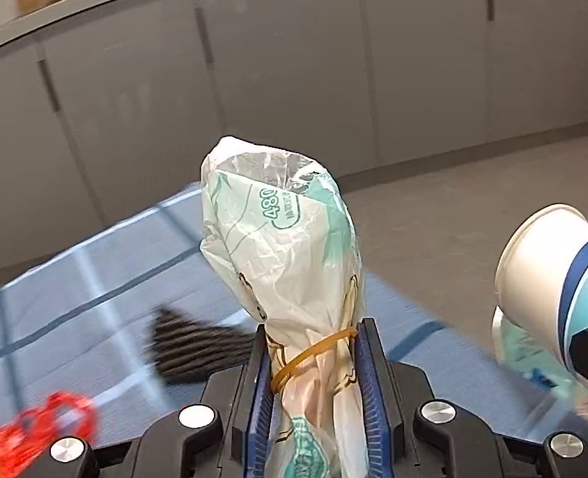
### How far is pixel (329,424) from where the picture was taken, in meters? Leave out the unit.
0.093

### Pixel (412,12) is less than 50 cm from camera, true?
No.

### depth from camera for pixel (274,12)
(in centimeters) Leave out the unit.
98.0

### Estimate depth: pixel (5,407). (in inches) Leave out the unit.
10.4

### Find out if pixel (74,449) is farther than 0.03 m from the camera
Yes.

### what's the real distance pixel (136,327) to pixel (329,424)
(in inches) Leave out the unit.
10.5

